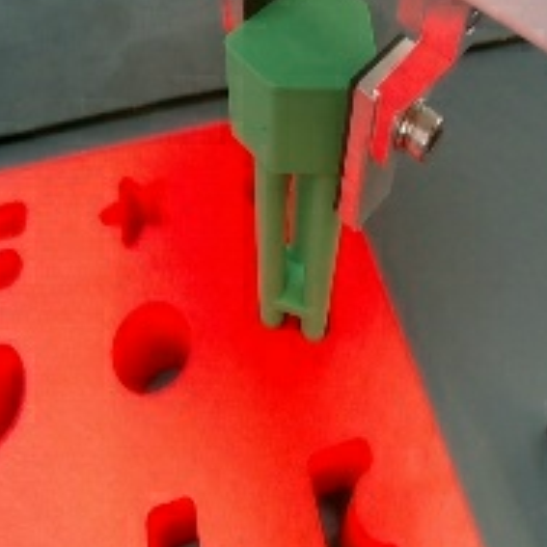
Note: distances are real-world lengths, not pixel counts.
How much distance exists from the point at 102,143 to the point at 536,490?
32.3 cm

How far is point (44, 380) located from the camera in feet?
0.65

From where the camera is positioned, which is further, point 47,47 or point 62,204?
point 47,47

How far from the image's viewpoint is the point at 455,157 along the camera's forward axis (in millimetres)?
333

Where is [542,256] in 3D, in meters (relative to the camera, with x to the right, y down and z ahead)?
(0.176, -0.009, 0.291)

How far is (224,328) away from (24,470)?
0.09 metres

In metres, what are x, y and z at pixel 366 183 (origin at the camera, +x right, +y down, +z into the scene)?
(0.027, -0.020, 0.132)

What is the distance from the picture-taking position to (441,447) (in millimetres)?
184

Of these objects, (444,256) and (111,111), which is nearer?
(444,256)

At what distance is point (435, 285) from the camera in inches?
11.06

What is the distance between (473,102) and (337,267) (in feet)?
0.72

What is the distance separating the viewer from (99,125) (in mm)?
350

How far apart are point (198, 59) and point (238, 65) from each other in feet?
0.81

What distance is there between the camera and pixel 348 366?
20.0cm

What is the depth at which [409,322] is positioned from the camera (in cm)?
26.9

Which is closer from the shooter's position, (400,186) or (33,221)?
(33,221)

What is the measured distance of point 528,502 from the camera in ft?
0.73

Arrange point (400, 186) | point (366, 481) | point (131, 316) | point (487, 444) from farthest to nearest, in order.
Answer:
point (400, 186) → point (487, 444) → point (131, 316) → point (366, 481)

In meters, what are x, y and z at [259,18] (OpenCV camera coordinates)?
(-0.004, -0.056, 0.129)

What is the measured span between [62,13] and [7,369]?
216 mm

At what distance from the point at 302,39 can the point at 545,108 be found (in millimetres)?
320

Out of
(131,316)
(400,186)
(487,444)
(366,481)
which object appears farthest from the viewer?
(400,186)

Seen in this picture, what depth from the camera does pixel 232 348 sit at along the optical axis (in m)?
0.20
